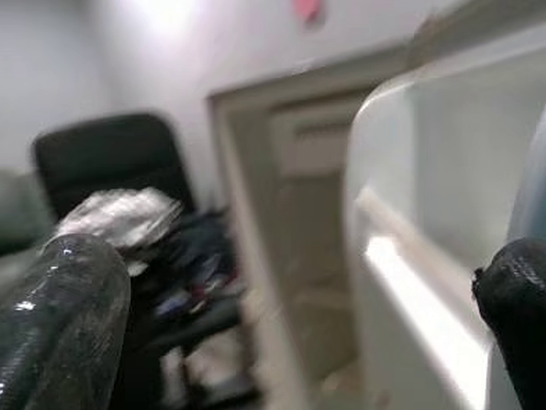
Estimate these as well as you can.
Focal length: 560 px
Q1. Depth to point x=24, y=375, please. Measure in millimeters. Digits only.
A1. 61

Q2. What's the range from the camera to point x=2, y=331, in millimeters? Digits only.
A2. 66

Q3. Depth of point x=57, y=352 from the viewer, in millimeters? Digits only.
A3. 66

